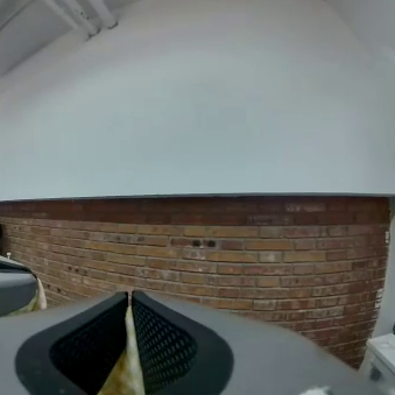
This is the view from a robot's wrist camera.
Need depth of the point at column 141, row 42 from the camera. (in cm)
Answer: 89.5 centimetres
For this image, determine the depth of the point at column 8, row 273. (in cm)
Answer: 6.8 centimetres
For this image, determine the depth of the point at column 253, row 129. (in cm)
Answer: 78.4 centimetres
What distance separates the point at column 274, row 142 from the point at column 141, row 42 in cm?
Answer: 98.9 centimetres
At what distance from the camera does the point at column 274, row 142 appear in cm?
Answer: 77.4 centimetres
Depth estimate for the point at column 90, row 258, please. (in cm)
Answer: 88.1 centimetres
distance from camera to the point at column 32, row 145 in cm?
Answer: 85.1 centimetres
